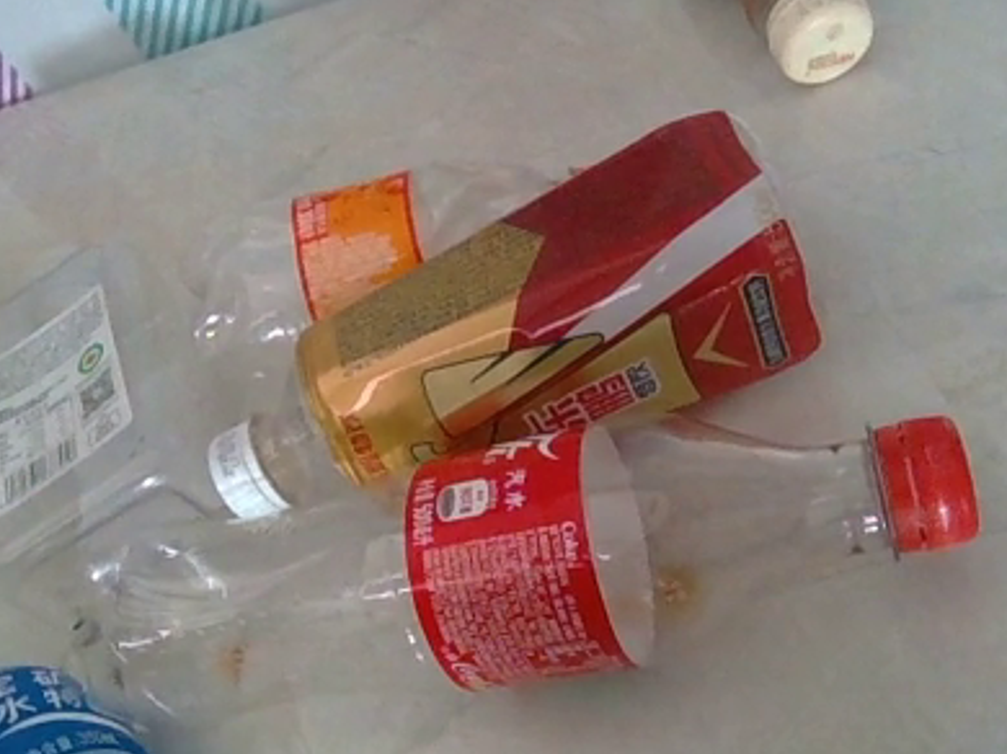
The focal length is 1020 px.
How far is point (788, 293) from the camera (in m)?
0.258
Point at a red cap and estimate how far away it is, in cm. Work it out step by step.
Position in the image: (930, 499)
Edge pixels: (910, 419), (942, 547)
Apparent size = sqrt((942 - 910)**2 + (547 - 419)**2) = 132 px
Real size ~ 3.0 cm
Distance from the camera = focal length * real size / apparent size = 1020 * 3.0 / 132 = 23.2 cm
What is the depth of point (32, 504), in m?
0.329
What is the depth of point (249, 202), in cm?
46.2
